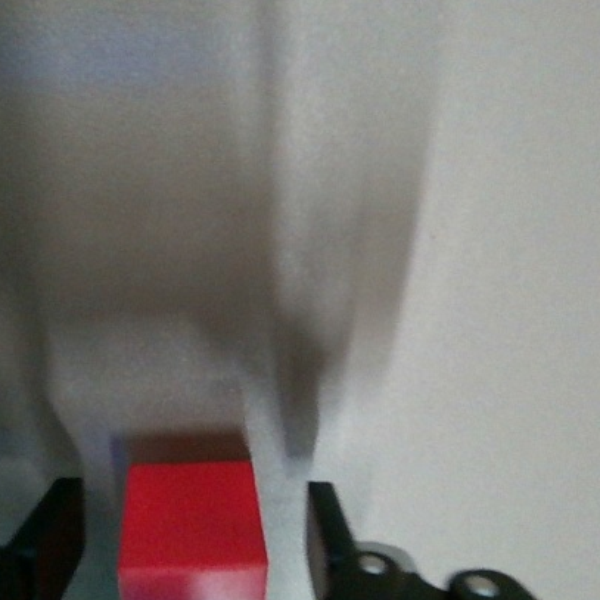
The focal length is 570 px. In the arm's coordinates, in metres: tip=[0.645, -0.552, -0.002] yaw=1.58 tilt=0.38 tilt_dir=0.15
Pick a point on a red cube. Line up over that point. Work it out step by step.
Red cube: at (192, 553)
Spot straight below the gripper: (194, 531)
Offset right in the image ≈ 0.000 m
Offset up in the image ≈ 0.024 m, ignoring height (the point only appears below the landing spot because of the viewpoint)
Image right, in the arm's axes = (cos(yaw), sin(yaw)) = (cos(1.58), sin(1.58)) = (-0.009, 1.000)
Image up, in the arm's axes = (-sin(yaw), cos(yaw)) = (-1.000, -0.009)
Move = offset right × image right + offset up × image up = 0.000 × (-0.009, 1.000) + 0.024 × (-1.000, -0.009) = (-0.024, 0.000) m
Goal = tip + move = (0.645, -0.552) + (-0.024, 0.000) = (0.621, -0.552) m
Length of the move = √((-0.024)² + 0.000²) = 0.024 m
Already lined up (within 0.02 m)? 0.024 ≥ 0.02, so no
